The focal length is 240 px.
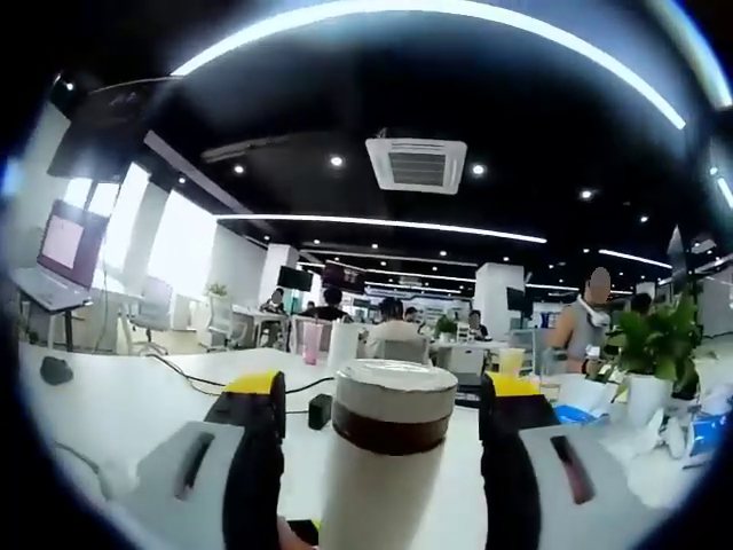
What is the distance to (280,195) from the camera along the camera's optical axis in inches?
154.75

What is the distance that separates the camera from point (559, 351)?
0.537 meters

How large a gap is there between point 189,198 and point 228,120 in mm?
2476

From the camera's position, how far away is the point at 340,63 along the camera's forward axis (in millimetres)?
1550

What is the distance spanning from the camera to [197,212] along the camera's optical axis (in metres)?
3.883

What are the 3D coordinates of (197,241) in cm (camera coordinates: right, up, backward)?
(-370.8, 55.3, -393.3)

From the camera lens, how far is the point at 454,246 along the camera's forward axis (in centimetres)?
508.5

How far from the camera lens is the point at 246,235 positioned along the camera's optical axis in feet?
16.676

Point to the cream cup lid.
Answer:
(395, 379)

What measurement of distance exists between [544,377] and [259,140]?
11.576ft

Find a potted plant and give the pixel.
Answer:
(641, 350)

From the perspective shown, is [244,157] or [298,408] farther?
[244,157]

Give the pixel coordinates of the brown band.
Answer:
[391, 429]

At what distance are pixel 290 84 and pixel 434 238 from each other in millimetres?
3890

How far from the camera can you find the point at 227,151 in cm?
275.5

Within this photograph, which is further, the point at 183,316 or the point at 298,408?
the point at 183,316

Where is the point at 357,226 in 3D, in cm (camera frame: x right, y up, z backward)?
(-40.8, 83.9, -479.7)

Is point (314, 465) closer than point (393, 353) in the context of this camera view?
Yes

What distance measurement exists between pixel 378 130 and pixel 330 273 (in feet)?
5.903

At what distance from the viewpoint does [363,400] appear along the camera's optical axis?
87 millimetres

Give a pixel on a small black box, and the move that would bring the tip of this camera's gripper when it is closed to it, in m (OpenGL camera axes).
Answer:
(320, 409), offset (-0.122, -0.213, -0.266)
